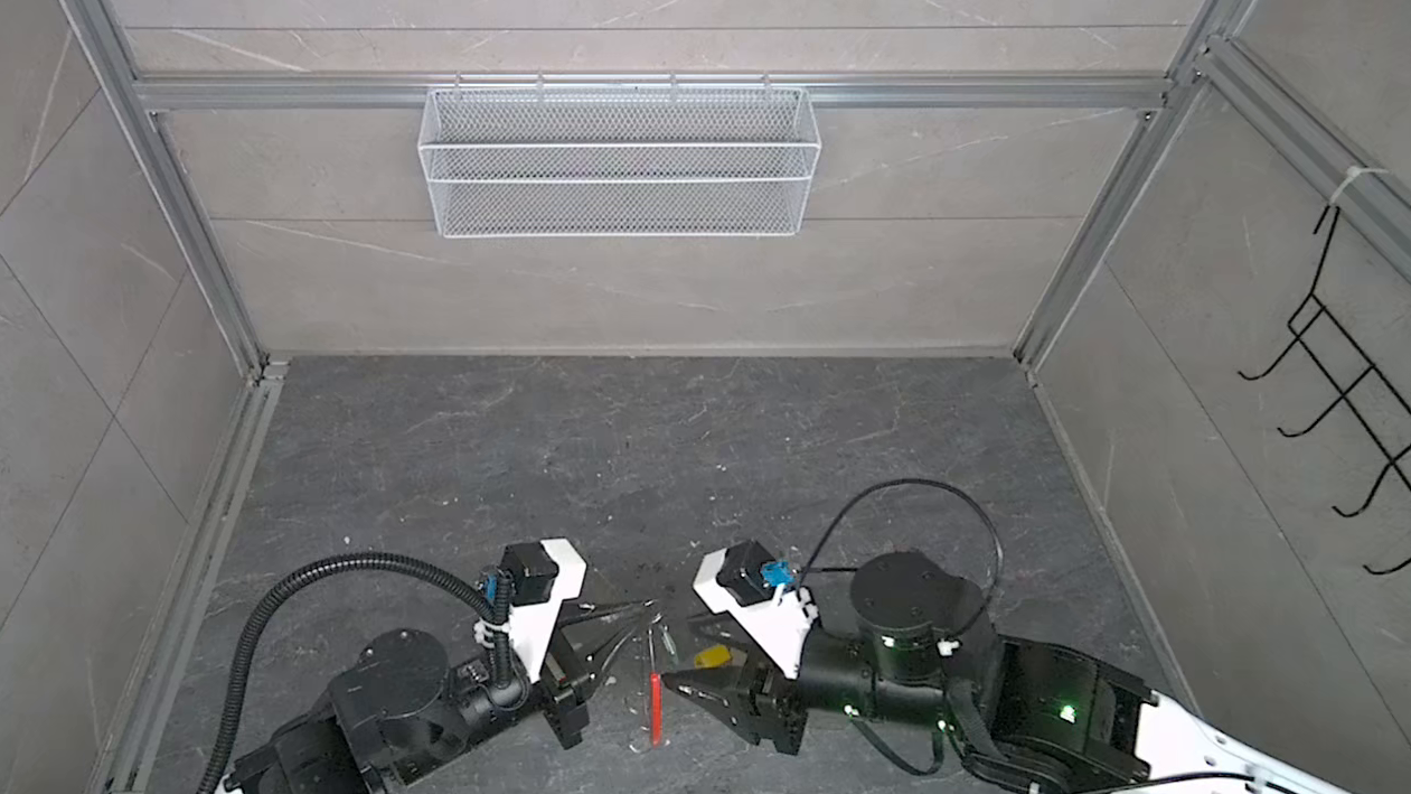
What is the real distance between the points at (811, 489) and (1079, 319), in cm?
48.8
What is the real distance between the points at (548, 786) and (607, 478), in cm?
39.4
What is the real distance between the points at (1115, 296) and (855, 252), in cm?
34.0
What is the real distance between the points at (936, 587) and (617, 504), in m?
0.618
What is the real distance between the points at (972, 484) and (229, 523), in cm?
97.8
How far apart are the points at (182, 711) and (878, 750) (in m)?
0.737
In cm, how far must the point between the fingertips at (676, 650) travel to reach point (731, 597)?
11.5
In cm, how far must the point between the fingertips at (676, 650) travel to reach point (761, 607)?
12.7
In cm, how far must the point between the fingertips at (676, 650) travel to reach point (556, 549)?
15.6
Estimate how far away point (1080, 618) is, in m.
0.964
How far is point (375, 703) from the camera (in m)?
0.469
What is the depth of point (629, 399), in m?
1.175
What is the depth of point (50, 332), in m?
0.828
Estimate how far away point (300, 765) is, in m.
0.508
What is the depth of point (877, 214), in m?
1.078
